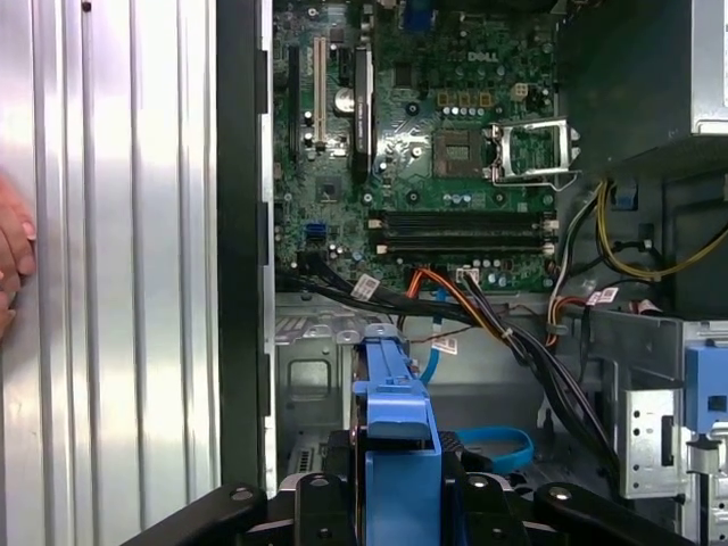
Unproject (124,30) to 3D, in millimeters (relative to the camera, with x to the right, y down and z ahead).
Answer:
(-205, -216, 385)

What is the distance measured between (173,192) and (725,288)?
44.8 centimetres

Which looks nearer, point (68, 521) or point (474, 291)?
point (474, 291)

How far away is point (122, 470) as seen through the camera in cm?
38.8

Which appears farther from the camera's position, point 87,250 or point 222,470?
point 87,250

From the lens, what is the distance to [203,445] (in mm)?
391

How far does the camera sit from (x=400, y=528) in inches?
4.87

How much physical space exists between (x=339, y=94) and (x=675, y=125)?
0.24m

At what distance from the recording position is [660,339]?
0.27 m

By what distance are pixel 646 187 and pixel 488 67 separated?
181 mm

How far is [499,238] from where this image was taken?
1.255ft

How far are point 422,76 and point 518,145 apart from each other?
3.99 inches

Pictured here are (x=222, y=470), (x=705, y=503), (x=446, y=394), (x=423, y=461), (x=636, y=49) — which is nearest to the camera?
(x=423, y=461)

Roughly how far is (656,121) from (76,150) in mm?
443

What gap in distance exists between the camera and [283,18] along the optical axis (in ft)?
1.23

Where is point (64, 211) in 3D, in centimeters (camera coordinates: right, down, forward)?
(-25.6, -5.9, 38.3)

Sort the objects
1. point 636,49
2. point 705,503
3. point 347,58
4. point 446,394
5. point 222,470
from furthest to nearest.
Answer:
point 446,394 > point 347,58 > point 636,49 > point 705,503 > point 222,470

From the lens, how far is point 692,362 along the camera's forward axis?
24.5 centimetres

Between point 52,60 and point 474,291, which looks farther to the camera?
point 52,60

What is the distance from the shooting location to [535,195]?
1.284 feet

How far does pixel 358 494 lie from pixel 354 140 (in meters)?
0.24

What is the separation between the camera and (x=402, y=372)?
0.17 metres

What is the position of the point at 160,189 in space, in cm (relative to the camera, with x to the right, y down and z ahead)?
(-17.4, -7.8, 38.8)
